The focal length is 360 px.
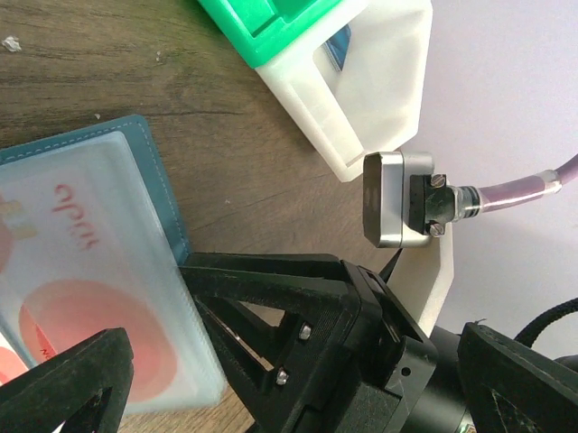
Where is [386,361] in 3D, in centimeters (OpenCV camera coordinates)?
(3.3, 5.0, 12.4)

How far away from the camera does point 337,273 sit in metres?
0.18

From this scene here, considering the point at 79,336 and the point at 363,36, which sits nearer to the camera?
the point at 79,336

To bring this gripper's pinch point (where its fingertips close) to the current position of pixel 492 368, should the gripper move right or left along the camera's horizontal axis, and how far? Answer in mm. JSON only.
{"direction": "right", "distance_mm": 44}

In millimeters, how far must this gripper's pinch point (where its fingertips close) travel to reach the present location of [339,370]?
47

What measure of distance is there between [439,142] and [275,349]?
44.3cm

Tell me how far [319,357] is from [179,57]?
163mm

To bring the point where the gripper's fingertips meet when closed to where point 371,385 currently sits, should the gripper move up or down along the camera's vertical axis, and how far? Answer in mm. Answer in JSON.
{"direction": "down", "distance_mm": 22}

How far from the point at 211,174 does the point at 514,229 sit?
0.47 meters

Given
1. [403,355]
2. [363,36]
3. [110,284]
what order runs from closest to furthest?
[403,355]
[110,284]
[363,36]

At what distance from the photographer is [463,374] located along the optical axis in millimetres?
93

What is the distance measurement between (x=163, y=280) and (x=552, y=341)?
574mm

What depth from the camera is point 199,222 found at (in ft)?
0.64

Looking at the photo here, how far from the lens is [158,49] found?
175 mm

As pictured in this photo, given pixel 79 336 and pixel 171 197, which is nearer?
pixel 79 336

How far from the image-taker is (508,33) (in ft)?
1.43

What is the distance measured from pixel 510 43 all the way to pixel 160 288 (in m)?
0.50

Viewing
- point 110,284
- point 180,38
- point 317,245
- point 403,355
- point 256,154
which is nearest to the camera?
point 403,355

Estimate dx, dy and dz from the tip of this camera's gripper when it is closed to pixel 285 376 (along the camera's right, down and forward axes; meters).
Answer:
(-0.003, 0.027, 0.044)

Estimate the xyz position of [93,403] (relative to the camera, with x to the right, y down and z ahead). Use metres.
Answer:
(-0.046, 0.043, 0.081)

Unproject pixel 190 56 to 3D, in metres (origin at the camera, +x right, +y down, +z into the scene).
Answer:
(-0.056, -0.089, 0.192)

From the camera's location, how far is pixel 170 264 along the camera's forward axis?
15.4 cm

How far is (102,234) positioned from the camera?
0.14m

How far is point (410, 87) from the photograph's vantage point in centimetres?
27.9

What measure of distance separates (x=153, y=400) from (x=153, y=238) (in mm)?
73

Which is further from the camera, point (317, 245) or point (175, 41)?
point (317, 245)

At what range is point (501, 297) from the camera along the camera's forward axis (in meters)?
0.53
